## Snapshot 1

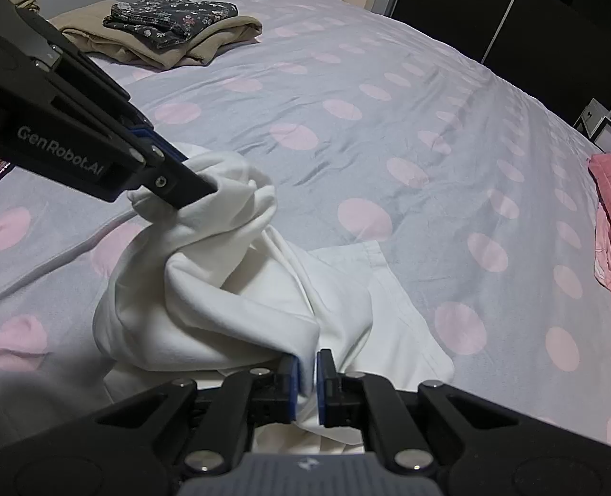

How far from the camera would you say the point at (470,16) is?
around 187.2 centimeters
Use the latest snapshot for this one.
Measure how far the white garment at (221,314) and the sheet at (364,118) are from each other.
around 56.4 centimeters
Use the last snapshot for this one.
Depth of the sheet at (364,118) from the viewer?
around 62.1 centimeters
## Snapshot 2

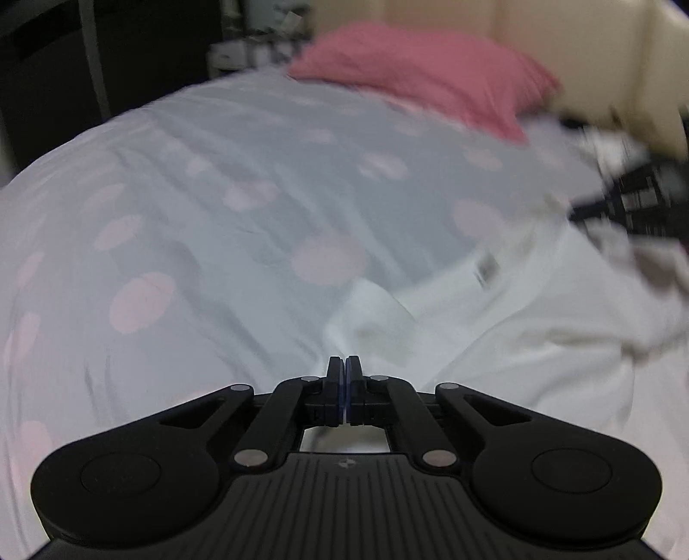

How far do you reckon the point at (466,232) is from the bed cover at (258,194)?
around 24.6 centimeters
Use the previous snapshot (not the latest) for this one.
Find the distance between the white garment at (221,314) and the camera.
around 14.2 centimeters
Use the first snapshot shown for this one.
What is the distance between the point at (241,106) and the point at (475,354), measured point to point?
around 49.7 centimeters
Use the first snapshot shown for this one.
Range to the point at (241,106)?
around 55.1 centimeters
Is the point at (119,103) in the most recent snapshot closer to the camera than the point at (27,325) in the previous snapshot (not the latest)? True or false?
false
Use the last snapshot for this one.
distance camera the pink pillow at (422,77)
around 60.1 centimeters
